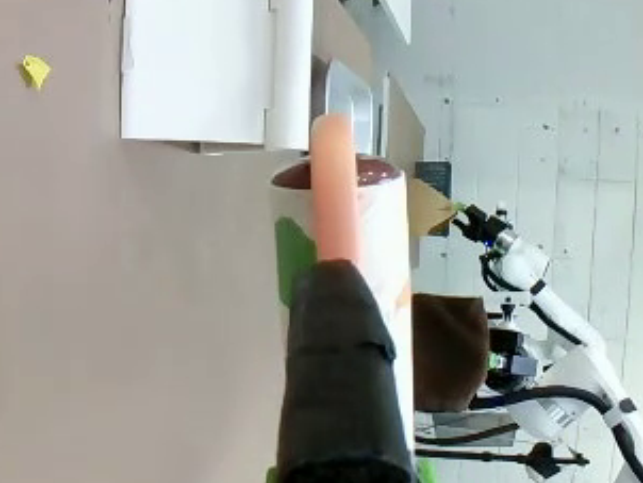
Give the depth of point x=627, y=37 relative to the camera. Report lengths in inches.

Close to 165.0 inches.

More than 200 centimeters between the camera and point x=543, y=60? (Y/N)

Y.

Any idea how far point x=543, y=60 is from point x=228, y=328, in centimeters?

Straight line: 413.9 centimeters.

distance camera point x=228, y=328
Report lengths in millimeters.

Point x=228, y=328 sits about 609 millimeters away.

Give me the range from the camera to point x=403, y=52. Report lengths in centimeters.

About 456.5 centimeters from the camera.

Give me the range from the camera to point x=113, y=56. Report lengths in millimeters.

It's about 407 millimeters away.

